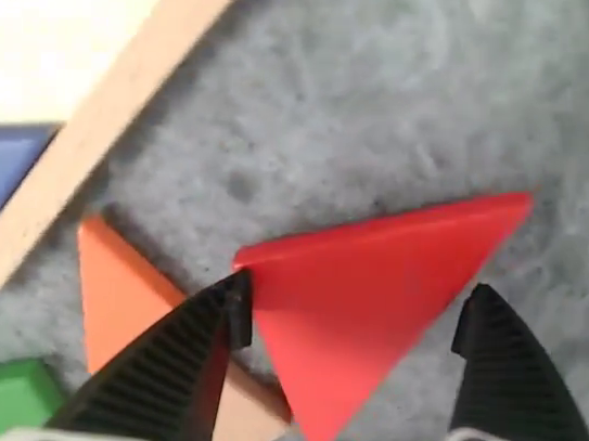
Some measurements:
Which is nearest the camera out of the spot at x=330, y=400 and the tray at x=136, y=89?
the tray at x=136, y=89
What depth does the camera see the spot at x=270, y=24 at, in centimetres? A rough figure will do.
9 cm
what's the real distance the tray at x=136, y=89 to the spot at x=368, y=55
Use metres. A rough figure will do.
0.05 m
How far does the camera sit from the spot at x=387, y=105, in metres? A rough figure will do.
0.10 m
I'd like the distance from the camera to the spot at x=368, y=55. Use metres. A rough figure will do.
0.09 m
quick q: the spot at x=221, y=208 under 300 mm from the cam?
yes
